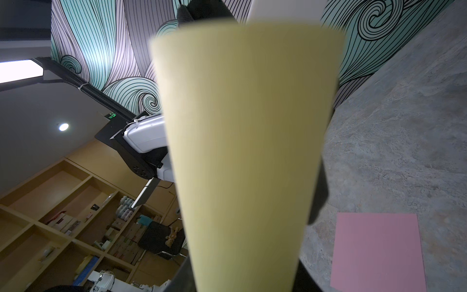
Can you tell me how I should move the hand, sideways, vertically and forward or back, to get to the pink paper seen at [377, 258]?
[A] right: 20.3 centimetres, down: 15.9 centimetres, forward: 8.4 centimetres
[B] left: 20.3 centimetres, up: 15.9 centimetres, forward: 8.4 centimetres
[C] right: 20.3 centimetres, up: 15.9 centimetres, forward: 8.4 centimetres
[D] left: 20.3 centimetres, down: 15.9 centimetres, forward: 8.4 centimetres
A
